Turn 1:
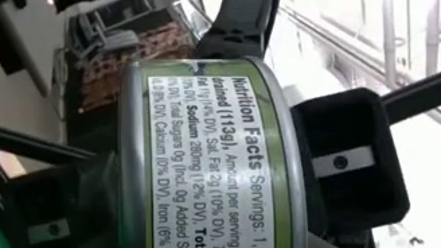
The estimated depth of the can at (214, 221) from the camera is three inches.
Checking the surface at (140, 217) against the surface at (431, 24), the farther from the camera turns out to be the surface at (431, 24).
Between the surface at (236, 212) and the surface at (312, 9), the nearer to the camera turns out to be the surface at (236, 212).
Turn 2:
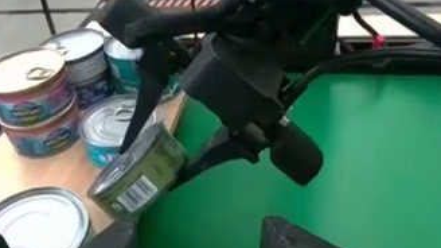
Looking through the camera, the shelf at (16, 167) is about seventeen inches away.
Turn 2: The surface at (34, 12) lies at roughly one hundred twenty-five inches from the camera.
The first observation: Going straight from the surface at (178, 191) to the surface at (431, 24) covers one hundred fifty-five inches.
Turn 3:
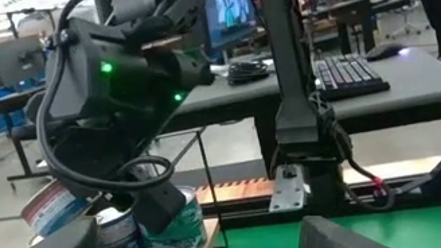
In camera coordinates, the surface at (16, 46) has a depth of one hundred sixty-five inches.
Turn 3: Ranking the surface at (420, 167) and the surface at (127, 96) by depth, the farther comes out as the surface at (420, 167).
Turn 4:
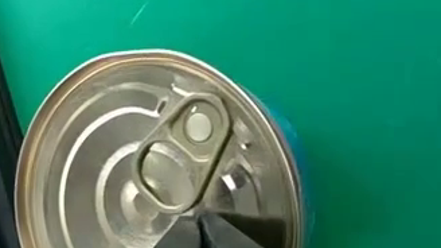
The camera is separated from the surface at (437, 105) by five inches.
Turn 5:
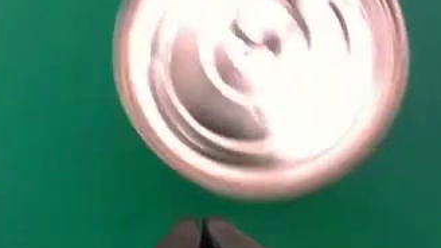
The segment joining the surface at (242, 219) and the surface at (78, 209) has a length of three inches.
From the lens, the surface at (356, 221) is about seven inches away.
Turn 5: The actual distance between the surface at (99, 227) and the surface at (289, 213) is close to three inches.
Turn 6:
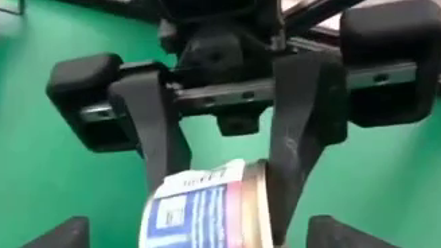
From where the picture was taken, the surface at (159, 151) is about eight inches away.
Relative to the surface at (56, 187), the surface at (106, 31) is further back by seven inches.
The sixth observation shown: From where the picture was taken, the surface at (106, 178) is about thirteen inches away.
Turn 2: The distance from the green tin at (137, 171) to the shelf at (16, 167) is seven inches.
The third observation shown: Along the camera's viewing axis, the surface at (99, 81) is thirteen inches out.
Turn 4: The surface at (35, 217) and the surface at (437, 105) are four inches apart.
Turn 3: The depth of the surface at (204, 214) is twenty-nine inches.
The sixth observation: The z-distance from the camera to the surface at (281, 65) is eight inches.
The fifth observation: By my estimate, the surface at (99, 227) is seven inches from the camera.
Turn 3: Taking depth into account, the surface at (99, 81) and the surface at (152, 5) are four inches apart.
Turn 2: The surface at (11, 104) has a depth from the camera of sixteen inches.
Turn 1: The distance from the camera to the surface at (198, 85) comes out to four inches.
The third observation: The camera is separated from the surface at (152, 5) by fifteen inches.
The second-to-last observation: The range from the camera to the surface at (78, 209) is seven inches.
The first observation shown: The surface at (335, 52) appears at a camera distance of one hundred eighty-three inches.
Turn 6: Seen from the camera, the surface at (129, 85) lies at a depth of eight inches.
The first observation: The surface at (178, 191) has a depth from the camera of three inches.
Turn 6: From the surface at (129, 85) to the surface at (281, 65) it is three inches.
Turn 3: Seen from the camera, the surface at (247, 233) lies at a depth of twenty-six inches.
